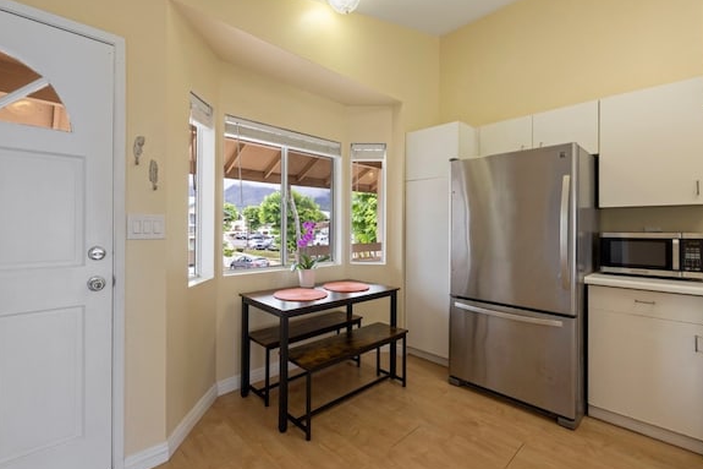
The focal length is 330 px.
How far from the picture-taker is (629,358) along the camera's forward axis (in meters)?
2.07

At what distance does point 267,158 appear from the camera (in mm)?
2787

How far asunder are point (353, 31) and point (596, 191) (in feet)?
7.31

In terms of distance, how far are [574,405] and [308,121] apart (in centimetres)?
282

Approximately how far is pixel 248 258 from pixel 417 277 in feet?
5.00

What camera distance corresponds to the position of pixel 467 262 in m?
2.54

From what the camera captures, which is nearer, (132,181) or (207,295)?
(132,181)

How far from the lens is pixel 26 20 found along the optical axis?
4.34 feet

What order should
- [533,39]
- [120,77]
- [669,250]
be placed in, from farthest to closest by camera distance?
[533,39], [669,250], [120,77]

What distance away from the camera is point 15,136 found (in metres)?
1.31

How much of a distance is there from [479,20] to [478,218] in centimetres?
215

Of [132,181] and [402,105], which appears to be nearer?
[132,181]

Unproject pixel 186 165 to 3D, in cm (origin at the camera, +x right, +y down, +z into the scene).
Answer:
(-99, -41, 194)

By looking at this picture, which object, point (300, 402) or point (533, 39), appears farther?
point (533, 39)

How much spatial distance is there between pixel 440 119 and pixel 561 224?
6.40ft

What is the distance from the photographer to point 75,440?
1509 mm

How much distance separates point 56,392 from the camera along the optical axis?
57.3 inches

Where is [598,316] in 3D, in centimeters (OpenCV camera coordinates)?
(155, 51, 217)

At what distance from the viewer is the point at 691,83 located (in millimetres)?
2009

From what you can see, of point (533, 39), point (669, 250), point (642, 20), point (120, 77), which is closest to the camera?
point (120, 77)

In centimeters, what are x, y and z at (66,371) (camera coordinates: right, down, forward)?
(-129, 62, 148)

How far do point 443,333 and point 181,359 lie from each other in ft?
6.82

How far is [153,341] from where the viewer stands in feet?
5.60
